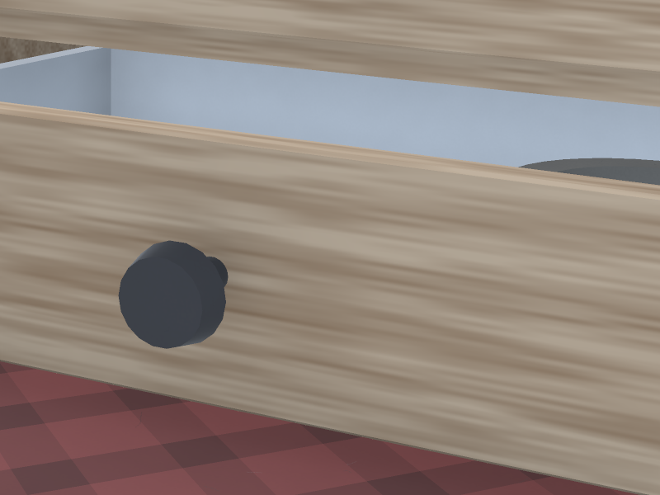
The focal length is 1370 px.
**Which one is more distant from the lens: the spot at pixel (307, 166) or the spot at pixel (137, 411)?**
The spot at pixel (137, 411)

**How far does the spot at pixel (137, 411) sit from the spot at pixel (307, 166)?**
10.1 cm

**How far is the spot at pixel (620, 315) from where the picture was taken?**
32.7 cm

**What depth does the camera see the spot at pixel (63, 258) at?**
38.6 cm

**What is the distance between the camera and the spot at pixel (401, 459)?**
37.9 cm

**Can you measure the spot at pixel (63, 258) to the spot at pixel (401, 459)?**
11.0 cm

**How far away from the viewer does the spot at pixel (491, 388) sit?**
34.5 cm

